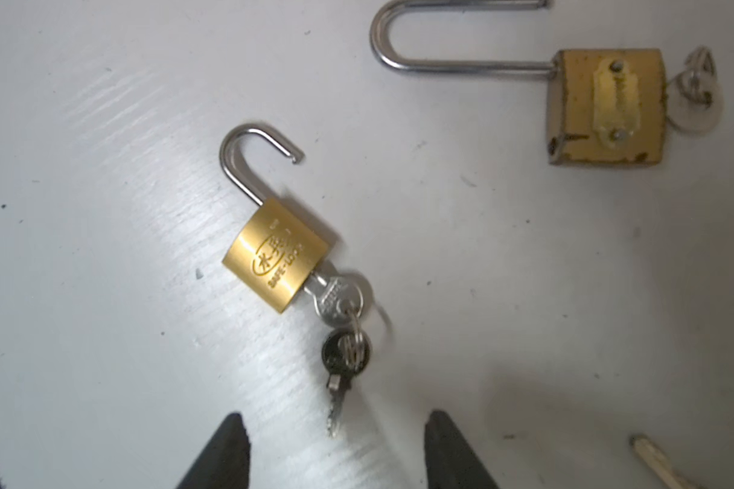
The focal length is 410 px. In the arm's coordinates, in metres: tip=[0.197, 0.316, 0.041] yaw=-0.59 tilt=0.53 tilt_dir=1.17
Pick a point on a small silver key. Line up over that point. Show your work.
Small silver key: pixel (345, 352)
Going straight down, the gripper lands at: (345, 383)
Error right in the picture ≈ 0.001 m
Error up in the picture ≈ 0.009 m
Picture right, in the arm's axes = (cos(yaw), sin(yaw)) = (cos(-0.59), sin(-0.59)) = (0.831, -0.556)
Picture up, in the arm's axes = (-sin(yaw), cos(yaw)) = (0.556, 0.831)
Move = error right * picture right + error up * picture up = 0.001 * (0.831, -0.556) + 0.009 * (0.556, 0.831) = (0.006, 0.007) m
Goal = tip + move = (0.197, 0.316) + (0.006, 0.007) = (0.203, 0.323) m
Distance to move = sqrt(0.006^2 + 0.007^2) = 0.009 m
Lined up before the move (within 0.02 m)? 0.009 < 0.02, so yes
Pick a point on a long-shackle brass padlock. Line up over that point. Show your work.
Long-shackle brass padlock: pixel (607, 116)
Going straight down, the gripper lands at: (345, 383)
Error right in the picture ≈ 0.072 m
Error up in the picture ≈ 0.072 m
Picture right, in the arm's axes = (cos(yaw), sin(yaw)) = (cos(-0.59), sin(-0.59)) = (0.831, -0.556)
Picture up, in the arm's axes = (-sin(yaw), cos(yaw)) = (0.556, 0.831)
Move = error right * picture right + error up * picture up = 0.072 * (0.831, -0.556) + 0.072 * (0.556, 0.831) = (0.100, 0.020) m
Goal = tip + move = (0.197, 0.316) + (0.100, 0.020) = (0.297, 0.336) m
Distance to move = sqrt(0.100^2 + 0.020^2) = 0.102 m
Lined up before the move (within 0.02 m)? 0.102 >= 0.02, so no
